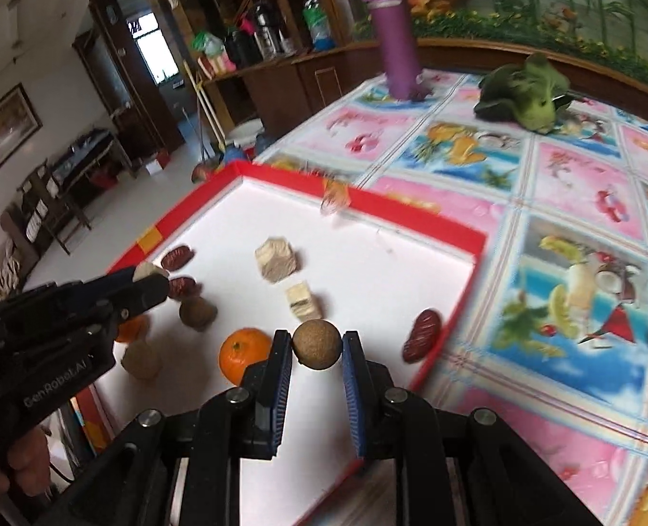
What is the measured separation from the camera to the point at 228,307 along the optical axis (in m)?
0.20

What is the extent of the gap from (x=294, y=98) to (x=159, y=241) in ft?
4.30

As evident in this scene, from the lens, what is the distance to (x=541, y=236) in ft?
0.57

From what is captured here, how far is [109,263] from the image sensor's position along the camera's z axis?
1.74 meters

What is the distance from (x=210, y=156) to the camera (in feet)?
6.85

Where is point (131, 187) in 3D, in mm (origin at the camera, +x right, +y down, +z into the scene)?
(-2113, -839, 2672)

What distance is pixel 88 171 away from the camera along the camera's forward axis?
8.961 ft

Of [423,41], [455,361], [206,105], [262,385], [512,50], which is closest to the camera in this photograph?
[262,385]

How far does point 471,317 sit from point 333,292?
87mm

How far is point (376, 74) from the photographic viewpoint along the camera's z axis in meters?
1.11

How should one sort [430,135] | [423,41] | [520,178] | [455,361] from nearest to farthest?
[455,361] < [520,178] < [430,135] < [423,41]

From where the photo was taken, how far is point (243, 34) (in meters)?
1.18

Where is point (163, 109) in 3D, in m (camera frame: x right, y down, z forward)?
(-1.877, -1.821, 2.758)

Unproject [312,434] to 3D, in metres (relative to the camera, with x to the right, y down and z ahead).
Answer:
(-0.005, 0.086, 0.130)

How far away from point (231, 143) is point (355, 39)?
89.0cm

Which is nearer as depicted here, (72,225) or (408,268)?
(408,268)

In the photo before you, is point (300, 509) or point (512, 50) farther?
point (512, 50)

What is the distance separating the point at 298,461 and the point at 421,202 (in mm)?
204

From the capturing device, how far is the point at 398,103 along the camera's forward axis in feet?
1.27

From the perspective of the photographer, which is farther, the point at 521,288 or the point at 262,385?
the point at 521,288

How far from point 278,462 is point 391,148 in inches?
11.89

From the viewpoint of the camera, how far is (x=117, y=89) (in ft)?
9.24

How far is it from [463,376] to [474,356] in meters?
0.01
